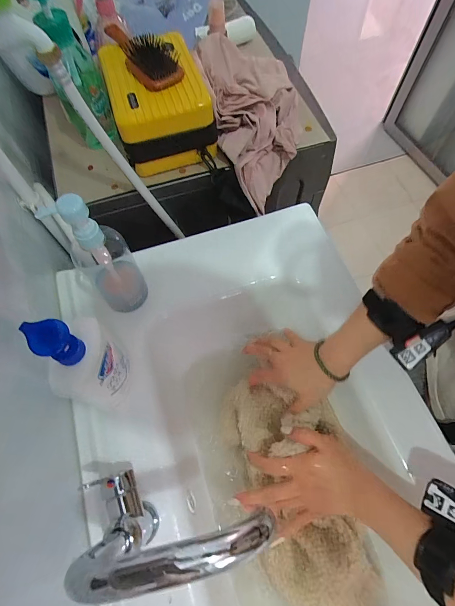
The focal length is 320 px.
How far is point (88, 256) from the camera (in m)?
0.395
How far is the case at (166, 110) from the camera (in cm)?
55.2
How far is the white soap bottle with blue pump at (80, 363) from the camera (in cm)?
38.4
